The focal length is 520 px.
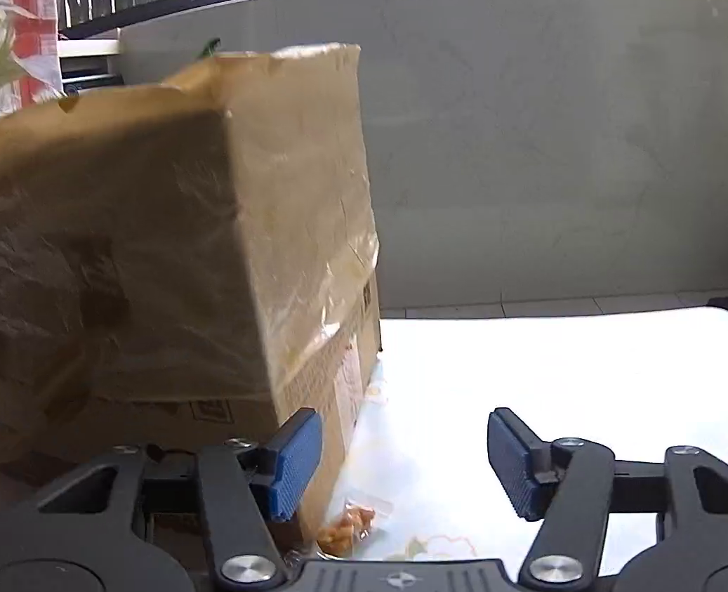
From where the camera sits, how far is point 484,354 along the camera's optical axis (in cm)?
40.6

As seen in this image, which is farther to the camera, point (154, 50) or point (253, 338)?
point (154, 50)

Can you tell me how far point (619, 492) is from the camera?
82 mm

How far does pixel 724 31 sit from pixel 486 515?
1.646m

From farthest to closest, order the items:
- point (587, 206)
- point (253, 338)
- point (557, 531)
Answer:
point (587, 206) → point (253, 338) → point (557, 531)

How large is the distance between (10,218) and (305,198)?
133mm

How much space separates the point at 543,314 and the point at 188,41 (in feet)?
4.409

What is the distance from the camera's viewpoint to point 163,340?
0.639 feet

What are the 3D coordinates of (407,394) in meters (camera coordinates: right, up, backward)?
(0.030, -0.070, -0.366)

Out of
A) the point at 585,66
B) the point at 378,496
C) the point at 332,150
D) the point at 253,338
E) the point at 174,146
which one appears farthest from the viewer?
the point at 585,66

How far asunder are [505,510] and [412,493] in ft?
0.172

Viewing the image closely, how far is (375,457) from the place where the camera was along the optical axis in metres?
0.308

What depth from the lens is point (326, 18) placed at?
1.310m

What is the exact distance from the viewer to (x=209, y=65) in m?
0.158

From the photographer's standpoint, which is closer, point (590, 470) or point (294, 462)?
point (590, 470)

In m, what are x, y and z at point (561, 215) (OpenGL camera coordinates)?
(0.589, 0.242, -1.478)

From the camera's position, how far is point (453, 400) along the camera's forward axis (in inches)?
13.92

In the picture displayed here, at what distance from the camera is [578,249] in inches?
59.74

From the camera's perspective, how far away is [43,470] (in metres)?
0.271

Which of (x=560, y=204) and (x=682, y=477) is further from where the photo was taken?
(x=560, y=204)

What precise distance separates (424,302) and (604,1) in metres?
1.075

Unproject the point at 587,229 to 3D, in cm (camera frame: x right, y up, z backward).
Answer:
(67.6, 20.3, -148.6)

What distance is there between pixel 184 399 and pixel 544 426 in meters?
0.221
